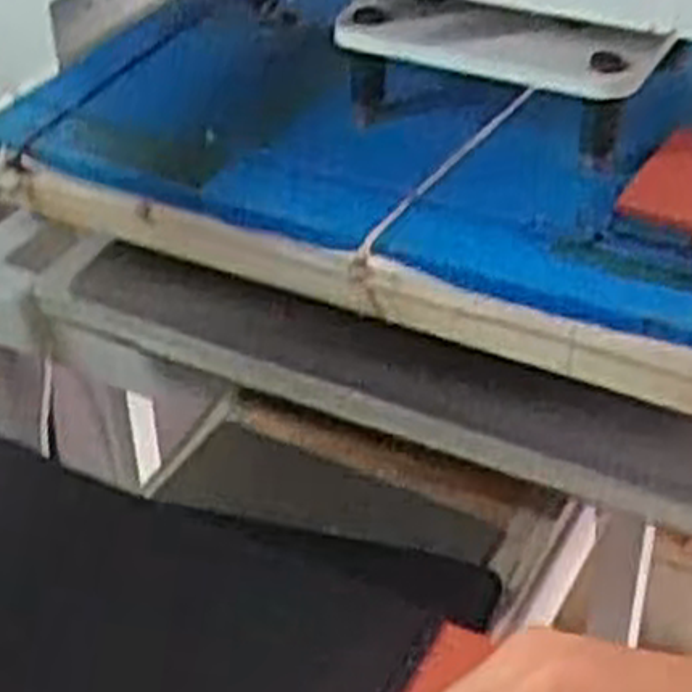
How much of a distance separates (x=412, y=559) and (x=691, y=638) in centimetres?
74.6

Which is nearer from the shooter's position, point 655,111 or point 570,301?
point 570,301

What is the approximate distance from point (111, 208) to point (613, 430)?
0.338 meters

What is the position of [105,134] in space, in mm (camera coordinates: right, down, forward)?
(-156, -137, 821)

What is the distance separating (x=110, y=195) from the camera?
2.628ft

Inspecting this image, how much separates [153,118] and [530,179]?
26.3cm

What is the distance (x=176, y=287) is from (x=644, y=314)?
0.333 metres

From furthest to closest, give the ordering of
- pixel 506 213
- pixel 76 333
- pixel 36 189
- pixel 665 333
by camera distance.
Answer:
pixel 76 333 → pixel 36 189 → pixel 506 213 → pixel 665 333

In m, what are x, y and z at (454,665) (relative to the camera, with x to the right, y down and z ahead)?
(0.052, 0.153, 0.628)

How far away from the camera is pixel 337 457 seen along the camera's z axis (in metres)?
0.885

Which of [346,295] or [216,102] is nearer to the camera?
[346,295]

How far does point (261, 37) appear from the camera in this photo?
0.891 meters

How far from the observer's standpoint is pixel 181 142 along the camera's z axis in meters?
0.810

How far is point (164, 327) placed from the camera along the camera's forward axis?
880 mm

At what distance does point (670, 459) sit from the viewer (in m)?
0.760

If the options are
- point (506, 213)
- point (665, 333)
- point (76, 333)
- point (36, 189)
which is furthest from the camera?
point (76, 333)

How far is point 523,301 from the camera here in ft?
2.238

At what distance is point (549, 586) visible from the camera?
2.689 ft

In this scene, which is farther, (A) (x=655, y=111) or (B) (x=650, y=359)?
(A) (x=655, y=111)

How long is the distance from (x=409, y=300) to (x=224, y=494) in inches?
9.09

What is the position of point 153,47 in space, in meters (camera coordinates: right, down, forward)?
(-0.137, -0.213, 0.905)

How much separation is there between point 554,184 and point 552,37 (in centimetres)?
8.4

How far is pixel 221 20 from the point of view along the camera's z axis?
0.910 metres
